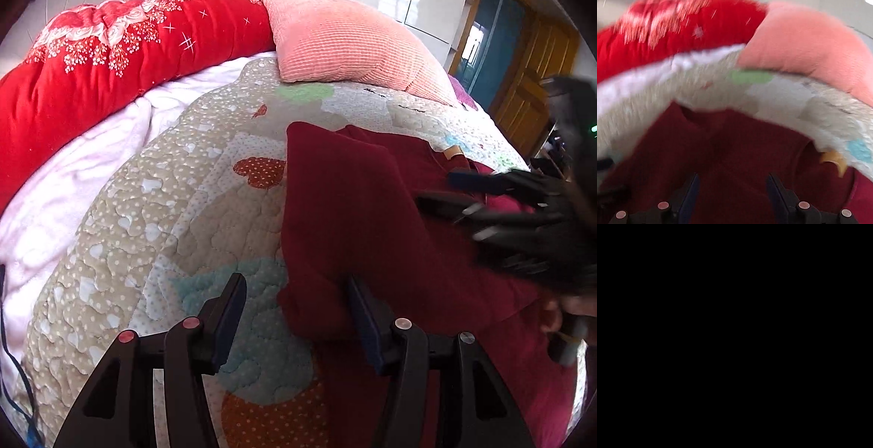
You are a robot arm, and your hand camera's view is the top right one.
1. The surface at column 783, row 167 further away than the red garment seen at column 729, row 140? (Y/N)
N
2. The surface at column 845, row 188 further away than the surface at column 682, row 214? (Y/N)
Y
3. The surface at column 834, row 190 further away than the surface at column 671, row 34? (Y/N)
N
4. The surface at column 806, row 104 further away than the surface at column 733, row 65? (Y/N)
N
